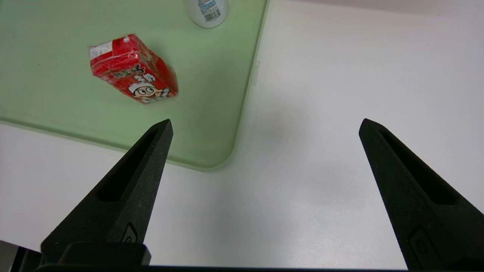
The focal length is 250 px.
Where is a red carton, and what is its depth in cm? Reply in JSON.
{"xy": [126, 64], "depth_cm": 21.9}
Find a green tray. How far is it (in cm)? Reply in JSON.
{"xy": [58, 101], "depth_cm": 31.9}
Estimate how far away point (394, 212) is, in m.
0.084
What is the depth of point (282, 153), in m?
0.278
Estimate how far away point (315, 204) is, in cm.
26.6
